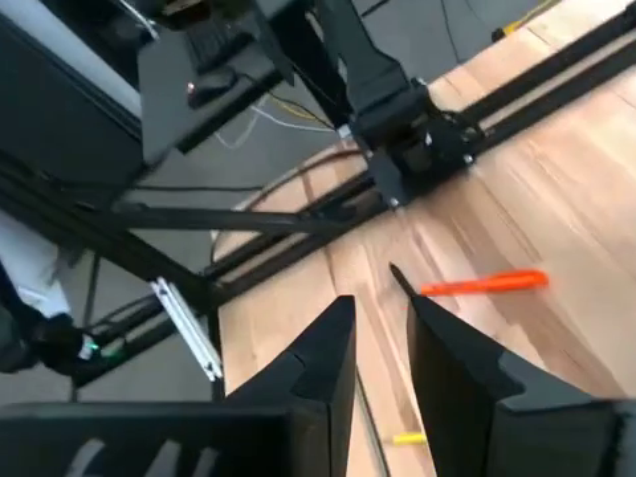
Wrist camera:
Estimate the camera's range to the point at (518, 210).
0.483 m
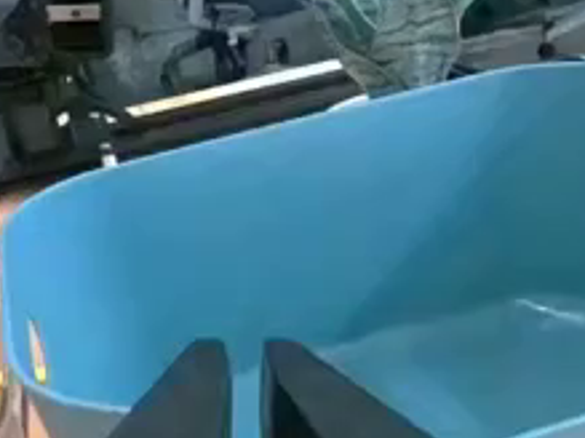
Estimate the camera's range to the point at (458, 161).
0.422 m
